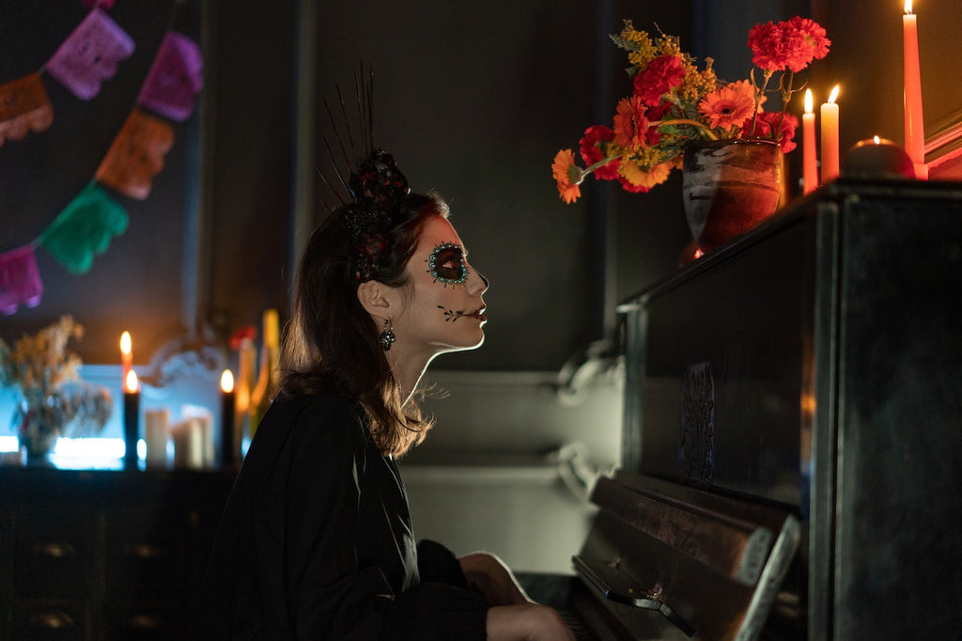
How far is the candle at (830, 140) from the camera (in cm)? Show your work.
Edges: (831, 90), (830, 180)
Real size ≈ 15.5 cm
Size in pixels = sqrt((831 - 830)^2 + (180 - 90)^2) = 90 px
Focal length ≈ 820 px
Distance from the camera = focal length * real size / size in pixels = 820 * 15.5 / 90 = 141.2 cm
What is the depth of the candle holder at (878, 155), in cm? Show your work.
Edges: (841, 162), (913, 164)
Real size ≈ 8.8 cm
Size in pixels = sqrt((913 - 841)^2 + (164 - 162)^2) = 72 px
Distance from the camera = focal length * real size / size in pixels = 820 * 8.8 / 72 = 100.2 cm
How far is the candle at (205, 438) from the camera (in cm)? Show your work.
Edges: (199, 406), (202, 467)
Real size ≈ 20.5 cm
Size in pixels = sqrt((202 - 199)^2 + (467 - 406)^2) = 61 px
Distance from the camera = focal length * real size / size in pixels = 820 * 20.5 / 61 = 275.6 cm
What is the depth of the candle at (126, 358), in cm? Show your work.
Edges: (122, 332), (125, 383)
Real size ≈ 16.8 cm
Size in pixels = sqrt((125 - 122)^2 + (383 - 332)^2) = 51 px
Distance from the camera = focal length * real size / size in pixels = 820 * 16.8 / 51 = 270.1 cm
